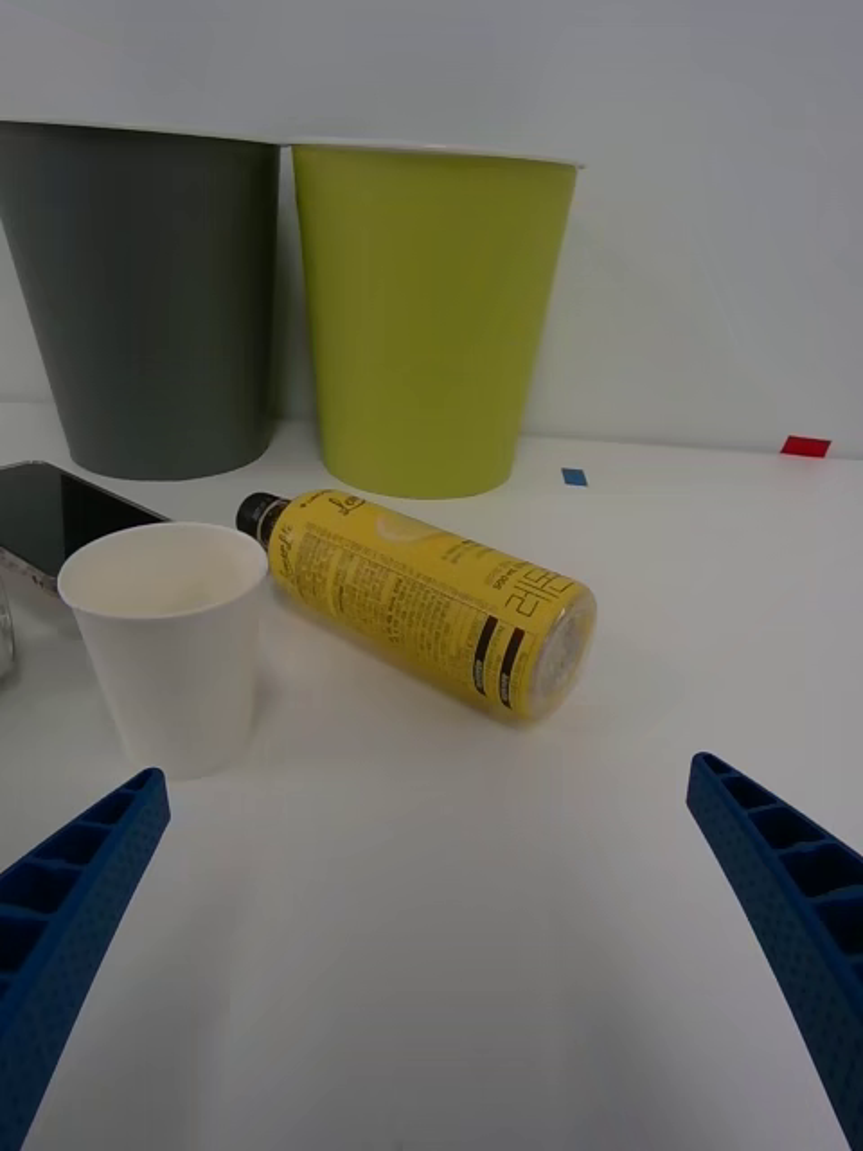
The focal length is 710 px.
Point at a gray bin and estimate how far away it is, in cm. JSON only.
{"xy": [148, 297], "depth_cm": 45.5}
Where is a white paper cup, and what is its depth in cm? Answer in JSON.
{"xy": [171, 637], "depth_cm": 23.4}
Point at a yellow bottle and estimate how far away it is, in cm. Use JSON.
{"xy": [480, 624], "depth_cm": 29.5}
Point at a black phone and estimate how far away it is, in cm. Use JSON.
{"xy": [40, 517], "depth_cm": 39.3}
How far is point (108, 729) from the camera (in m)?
0.299
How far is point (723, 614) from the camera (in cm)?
41.9
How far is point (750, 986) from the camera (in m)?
0.221
